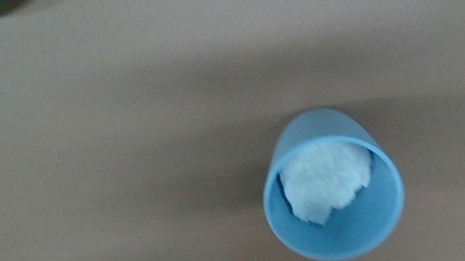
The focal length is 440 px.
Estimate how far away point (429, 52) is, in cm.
31.2
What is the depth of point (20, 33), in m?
0.301
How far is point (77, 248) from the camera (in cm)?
37.3
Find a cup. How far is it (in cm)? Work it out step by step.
Position in the image: (360, 225)
Edges: (279, 238), (375, 142)
Apparent size = sqrt((375 - 279)^2 + (238 - 142)^2) = 136 px
True size: about 8.3 cm
Depth = focal length * true size / apparent size = 440 * 8.3 / 136 = 26.9 cm
